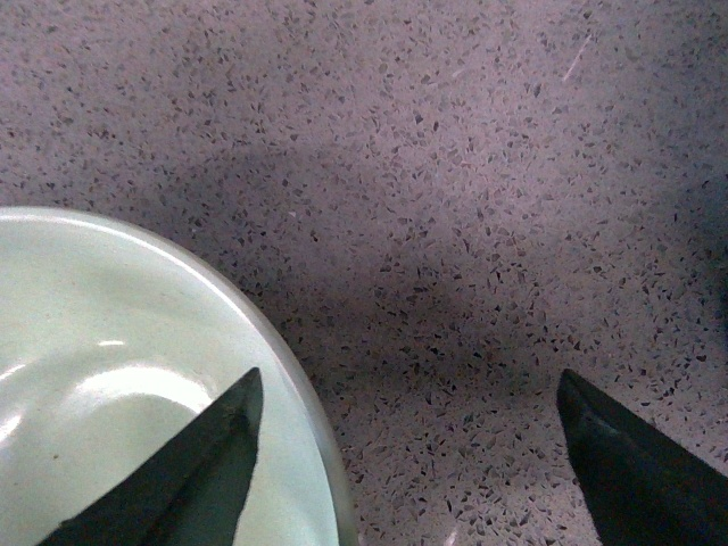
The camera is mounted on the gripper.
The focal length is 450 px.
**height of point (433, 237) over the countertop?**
0.000 m

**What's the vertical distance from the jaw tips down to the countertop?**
0.030 m

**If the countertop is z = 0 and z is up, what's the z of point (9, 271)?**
0.045 m

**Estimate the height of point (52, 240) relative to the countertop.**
0.053 m

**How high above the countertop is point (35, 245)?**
0.052 m

